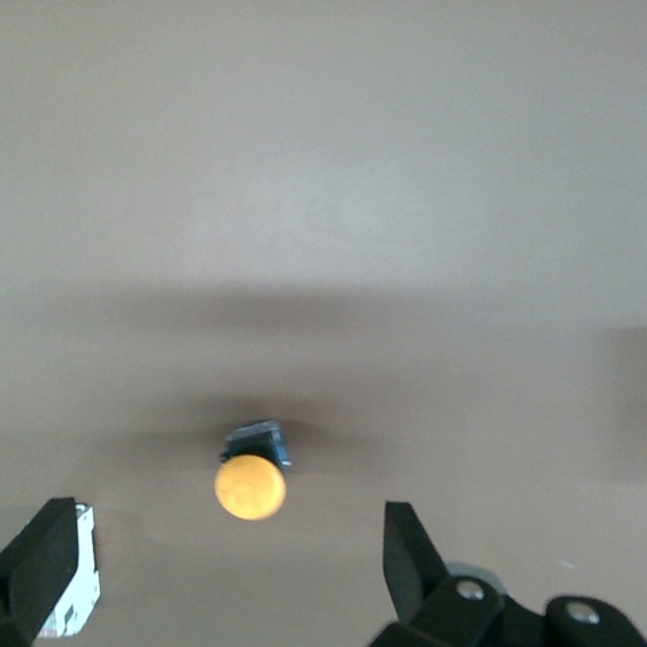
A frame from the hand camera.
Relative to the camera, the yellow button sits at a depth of 29.9cm.
